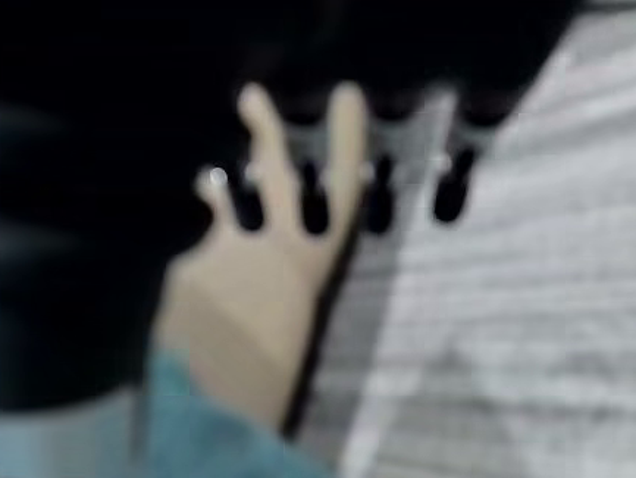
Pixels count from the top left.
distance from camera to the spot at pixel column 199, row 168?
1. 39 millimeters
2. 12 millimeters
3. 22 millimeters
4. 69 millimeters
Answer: 4
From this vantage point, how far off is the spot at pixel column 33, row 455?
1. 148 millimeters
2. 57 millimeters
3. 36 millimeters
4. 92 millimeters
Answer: 4
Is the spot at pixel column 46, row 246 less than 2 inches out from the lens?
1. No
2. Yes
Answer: 1
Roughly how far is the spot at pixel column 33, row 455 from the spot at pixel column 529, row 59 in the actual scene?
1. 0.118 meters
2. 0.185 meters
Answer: 1
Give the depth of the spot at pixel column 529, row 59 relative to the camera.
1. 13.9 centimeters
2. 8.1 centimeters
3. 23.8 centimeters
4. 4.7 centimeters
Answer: 2
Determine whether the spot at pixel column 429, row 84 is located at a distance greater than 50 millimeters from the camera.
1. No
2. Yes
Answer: 2
